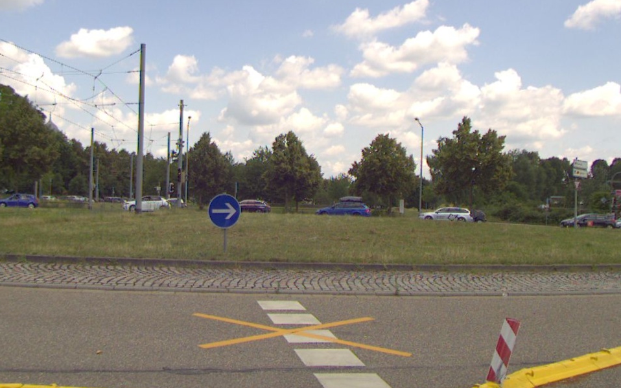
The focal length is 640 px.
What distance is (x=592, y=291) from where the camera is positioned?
31.4 ft

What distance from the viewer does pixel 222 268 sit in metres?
9.51

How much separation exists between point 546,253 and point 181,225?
817cm

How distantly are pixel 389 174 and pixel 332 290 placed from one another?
63.5m

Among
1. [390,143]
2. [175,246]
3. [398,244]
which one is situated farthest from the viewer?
[390,143]

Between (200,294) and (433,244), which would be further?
(433,244)

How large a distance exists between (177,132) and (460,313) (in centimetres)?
4461

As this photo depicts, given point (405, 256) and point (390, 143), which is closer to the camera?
point (405, 256)

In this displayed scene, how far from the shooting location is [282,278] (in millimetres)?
8814

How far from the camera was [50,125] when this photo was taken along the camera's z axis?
66695mm

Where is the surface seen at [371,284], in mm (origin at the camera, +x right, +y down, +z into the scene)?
(811, 1195, 8877)

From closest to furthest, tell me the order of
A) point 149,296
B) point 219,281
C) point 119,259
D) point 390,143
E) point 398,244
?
point 149,296, point 219,281, point 119,259, point 398,244, point 390,143

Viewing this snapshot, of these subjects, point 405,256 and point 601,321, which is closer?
point 601,321

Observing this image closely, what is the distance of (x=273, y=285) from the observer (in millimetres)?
8493

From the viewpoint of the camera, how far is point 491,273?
10219mm

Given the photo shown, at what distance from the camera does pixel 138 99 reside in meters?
32.1

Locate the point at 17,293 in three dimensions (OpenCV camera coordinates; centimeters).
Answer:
(-349, 114, 727)

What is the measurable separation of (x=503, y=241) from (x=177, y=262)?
8199 mm

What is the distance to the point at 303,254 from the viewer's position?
10.8 metres

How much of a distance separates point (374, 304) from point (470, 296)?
1.58m

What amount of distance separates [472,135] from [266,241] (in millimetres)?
59219

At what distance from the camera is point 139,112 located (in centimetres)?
3207

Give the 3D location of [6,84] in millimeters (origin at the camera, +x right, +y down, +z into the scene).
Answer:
(-34516, -12000, 69223)
